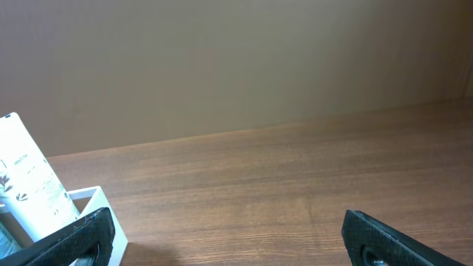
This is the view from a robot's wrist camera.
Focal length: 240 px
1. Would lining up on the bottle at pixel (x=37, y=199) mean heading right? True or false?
false
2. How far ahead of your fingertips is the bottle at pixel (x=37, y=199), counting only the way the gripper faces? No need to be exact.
It's 12cm.
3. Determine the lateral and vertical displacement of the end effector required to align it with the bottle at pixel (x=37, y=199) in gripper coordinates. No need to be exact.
It's 20cm left and 9cm down.
